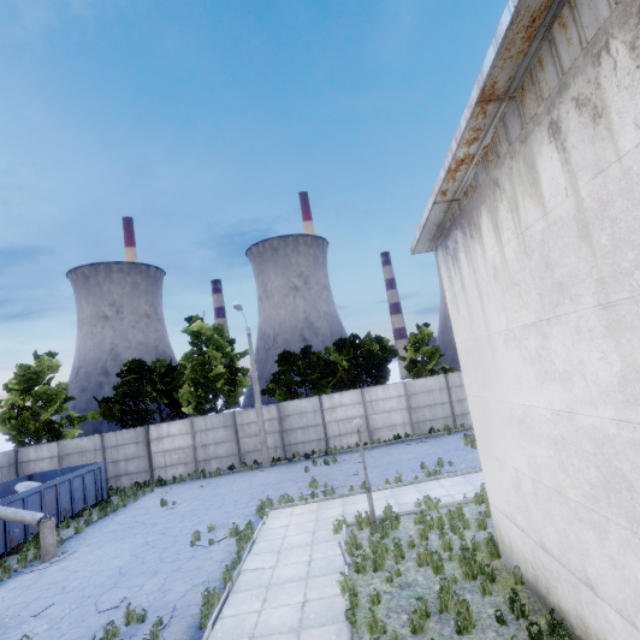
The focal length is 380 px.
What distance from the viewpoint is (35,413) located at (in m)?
28.5

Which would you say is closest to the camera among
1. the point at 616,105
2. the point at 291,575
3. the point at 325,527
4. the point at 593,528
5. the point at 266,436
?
the point at 616,105

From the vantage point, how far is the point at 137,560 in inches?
534

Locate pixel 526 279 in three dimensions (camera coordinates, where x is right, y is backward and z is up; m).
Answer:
(3.27, -5.86, 0.64)

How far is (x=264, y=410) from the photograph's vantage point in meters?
26.1

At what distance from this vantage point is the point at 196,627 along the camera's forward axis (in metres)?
8.92

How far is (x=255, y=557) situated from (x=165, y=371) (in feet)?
74.4

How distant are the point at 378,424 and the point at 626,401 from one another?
22.5 metres

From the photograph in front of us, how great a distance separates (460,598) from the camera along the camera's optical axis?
7.94 m

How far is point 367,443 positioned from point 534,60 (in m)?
23.4

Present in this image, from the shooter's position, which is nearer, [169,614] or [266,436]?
[169,614]

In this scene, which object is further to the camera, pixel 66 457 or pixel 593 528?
pixel 66 457

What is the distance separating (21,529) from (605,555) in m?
21.5

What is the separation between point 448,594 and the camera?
302 inches

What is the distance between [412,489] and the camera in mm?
15317

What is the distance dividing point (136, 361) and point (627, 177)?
33792 millimetres

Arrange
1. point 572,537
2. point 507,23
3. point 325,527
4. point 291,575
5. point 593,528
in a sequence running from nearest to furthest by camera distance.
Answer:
point 507,23
point 593,528
point 572,537
point 291,575
point 325,527

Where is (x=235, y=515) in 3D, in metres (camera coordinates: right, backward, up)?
(-3.46, -16.30, -8.10)

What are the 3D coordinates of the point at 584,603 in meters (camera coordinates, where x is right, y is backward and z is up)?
(4.09, -5.72, -4.38)

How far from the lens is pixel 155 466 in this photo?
2613cm

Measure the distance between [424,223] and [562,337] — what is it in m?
4.58

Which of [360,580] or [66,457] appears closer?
[360,580]

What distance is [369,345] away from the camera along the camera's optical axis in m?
30.8
